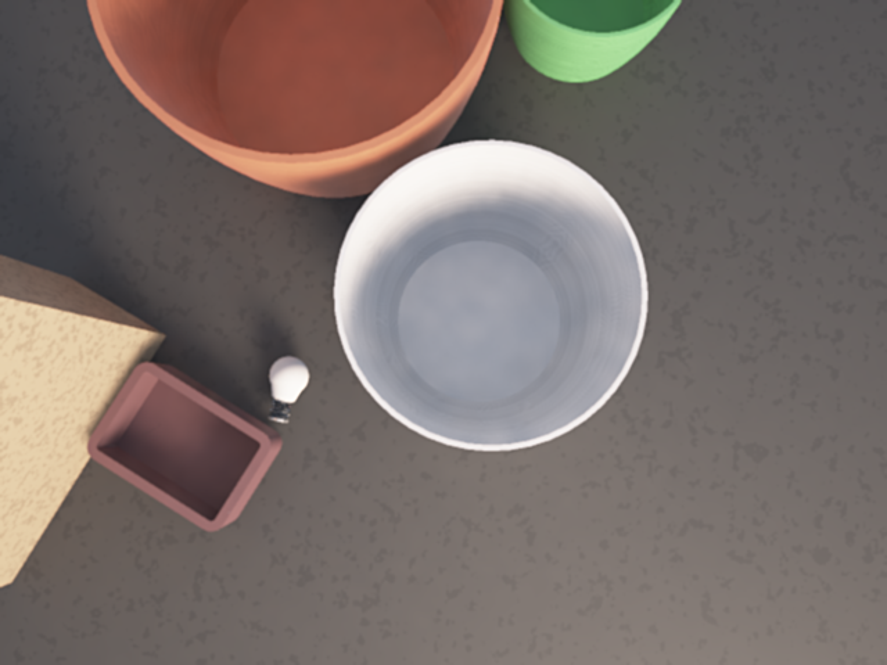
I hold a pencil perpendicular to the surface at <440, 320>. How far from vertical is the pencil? Roughly 0°.
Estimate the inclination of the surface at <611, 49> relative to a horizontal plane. Roughly 87°.
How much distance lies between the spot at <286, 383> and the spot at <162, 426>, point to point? Roughly 91 millimeters.
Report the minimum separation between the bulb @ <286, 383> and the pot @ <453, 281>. Roughly 55 millimeters.
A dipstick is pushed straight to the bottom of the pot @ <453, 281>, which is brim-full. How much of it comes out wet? Roughly 130 millimeters.
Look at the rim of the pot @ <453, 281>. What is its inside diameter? Roughly 149 millimeters.
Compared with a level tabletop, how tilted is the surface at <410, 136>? Roughly 88°.
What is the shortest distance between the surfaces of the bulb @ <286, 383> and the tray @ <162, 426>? Roughly 6 millimeters.
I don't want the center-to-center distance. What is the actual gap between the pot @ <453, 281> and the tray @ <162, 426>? Roughly 84 millimeters.
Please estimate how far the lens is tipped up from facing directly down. Roughly 5°.
